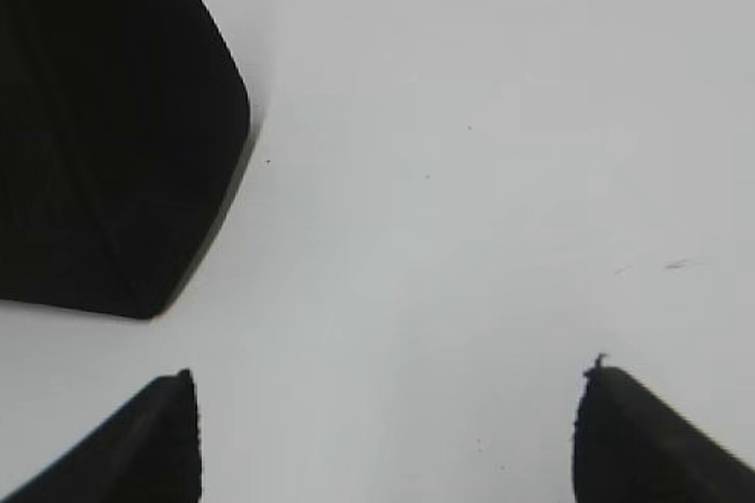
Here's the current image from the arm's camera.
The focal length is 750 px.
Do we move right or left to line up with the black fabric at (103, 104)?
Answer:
Left, no doubt.
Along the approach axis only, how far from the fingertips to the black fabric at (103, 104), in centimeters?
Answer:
Roughly 22.9cm.
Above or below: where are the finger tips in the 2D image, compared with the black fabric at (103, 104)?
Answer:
The finger tips appear below the black fabric at (103, 104) in the 2D image.
